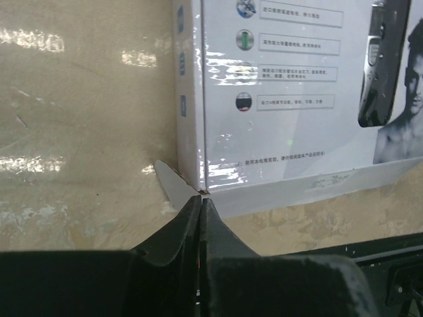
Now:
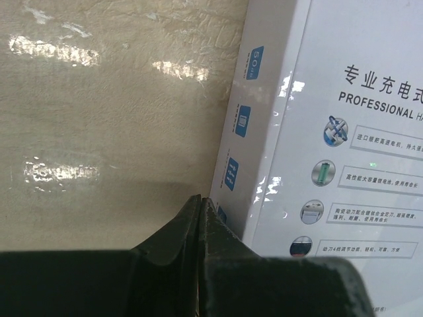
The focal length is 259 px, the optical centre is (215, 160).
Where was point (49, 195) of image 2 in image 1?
out of view
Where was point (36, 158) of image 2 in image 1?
out of view
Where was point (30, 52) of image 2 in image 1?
out of view
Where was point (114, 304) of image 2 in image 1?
on the gripper
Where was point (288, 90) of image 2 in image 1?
out of view
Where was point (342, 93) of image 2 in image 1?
out of view
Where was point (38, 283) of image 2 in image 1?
on the gripper
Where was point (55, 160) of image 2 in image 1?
out of view
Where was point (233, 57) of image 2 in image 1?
out of view
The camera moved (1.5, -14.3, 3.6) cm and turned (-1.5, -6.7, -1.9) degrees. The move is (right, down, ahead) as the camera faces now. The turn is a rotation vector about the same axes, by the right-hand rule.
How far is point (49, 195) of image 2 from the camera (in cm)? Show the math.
Same point in image 1: out of view, so can't triangulate
Depth ≈ 14.8 cm
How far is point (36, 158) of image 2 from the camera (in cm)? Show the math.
Same point in image 1: out of view, so can't triangulate
Depth ≈ 14.1 cm
